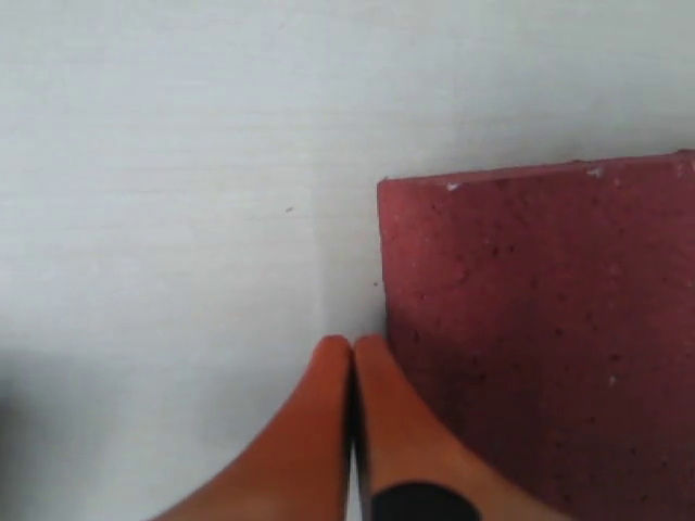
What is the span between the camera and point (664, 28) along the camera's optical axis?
17.2 centimetres

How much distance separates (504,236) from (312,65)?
0.233 ft

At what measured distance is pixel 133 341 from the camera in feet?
0.456

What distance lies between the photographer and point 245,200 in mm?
143

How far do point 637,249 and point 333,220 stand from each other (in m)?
0.075

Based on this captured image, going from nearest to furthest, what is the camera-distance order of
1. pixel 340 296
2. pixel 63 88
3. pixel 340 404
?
1. pixel 340 404
2. pixel 63 88
3. pixel 340 296

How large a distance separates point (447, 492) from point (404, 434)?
0.015 meters

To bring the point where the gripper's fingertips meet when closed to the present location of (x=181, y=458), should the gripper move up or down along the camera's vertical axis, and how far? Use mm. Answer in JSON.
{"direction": "down", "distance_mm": 28}

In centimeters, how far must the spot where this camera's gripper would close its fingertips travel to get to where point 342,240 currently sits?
4.4

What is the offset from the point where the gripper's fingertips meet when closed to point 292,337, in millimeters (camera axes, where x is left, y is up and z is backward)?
(17, 3, -31)

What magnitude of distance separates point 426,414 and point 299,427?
20mm

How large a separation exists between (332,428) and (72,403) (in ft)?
0.293

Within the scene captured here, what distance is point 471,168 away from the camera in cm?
15.9

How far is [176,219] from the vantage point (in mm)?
139

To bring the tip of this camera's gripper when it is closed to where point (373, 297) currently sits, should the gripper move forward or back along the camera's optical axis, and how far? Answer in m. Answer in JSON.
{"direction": "forward", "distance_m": 0.036}

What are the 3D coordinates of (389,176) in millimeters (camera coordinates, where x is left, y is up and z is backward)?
(-13, 17, -153)

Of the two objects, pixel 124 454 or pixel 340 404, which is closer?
pixel 340 404

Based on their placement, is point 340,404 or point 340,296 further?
point 340,296

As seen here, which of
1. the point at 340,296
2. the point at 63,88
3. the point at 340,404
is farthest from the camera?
the point at 340,296

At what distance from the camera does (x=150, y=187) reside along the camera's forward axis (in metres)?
0.136

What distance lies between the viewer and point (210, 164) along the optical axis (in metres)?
0.139

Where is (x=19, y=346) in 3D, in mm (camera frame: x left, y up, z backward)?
(80, -27, -132)

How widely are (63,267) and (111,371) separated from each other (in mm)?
29

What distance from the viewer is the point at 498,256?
10.8cm

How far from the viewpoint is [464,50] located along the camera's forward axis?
15.5 cm

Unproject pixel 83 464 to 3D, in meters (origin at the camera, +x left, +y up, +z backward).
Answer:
(0.068, -0.059, -0.139)
